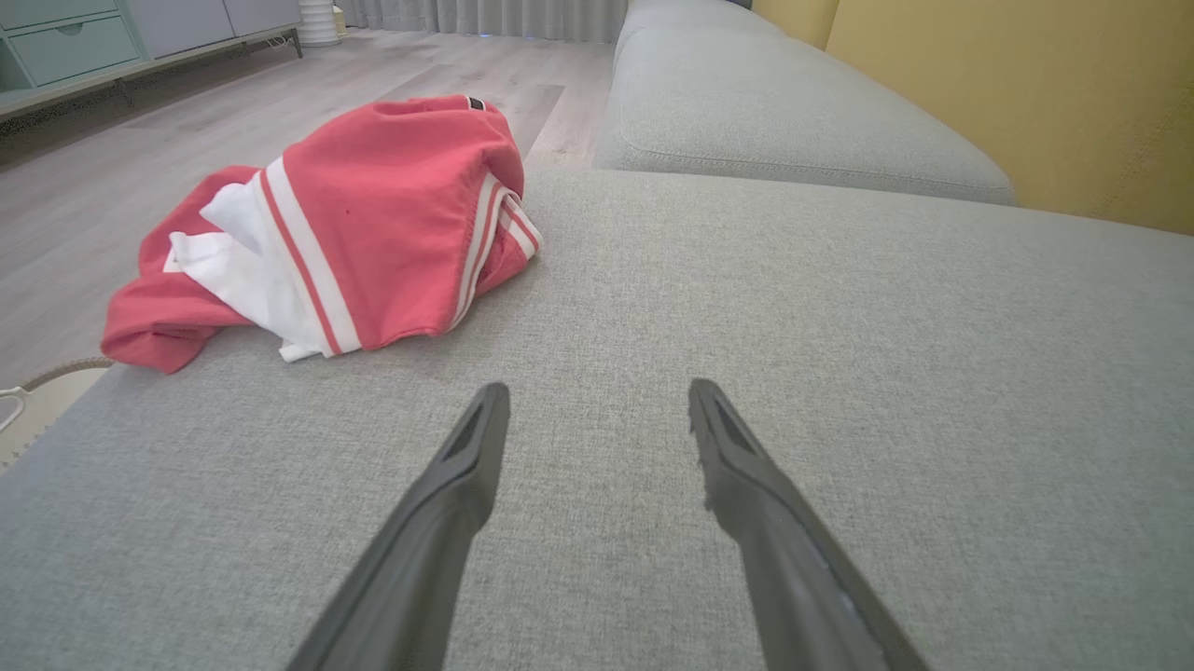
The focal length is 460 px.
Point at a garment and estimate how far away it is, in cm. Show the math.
Pixel: (341, 248)
Endpoints: (290, 146), (334, 354)
Size in the image = √((334 − 290)² + (354 − 146)²) = 213 px
Actual size ≈ 9.1 cm
Distance = focal length × actual size ÷ size in the image = 460 × 9.1 ÷ 213 = 19.7 cm
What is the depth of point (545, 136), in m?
1.593
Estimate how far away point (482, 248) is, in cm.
22.1
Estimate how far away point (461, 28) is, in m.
3.115
